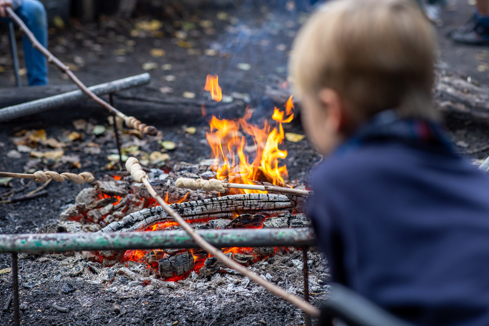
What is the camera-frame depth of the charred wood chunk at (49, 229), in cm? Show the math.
Opposite edges: (35, 232), (66, 230)
True span parallel to the image plane: about 19.2 cm
Apparent span = sqrt((66 - 35)^2 + (232 - 230)^2) = 31 px
Focal length: about 420 px
Depth = focal length * true span / apparent span = 420 * 19.2 / 31 = 260.1 cm
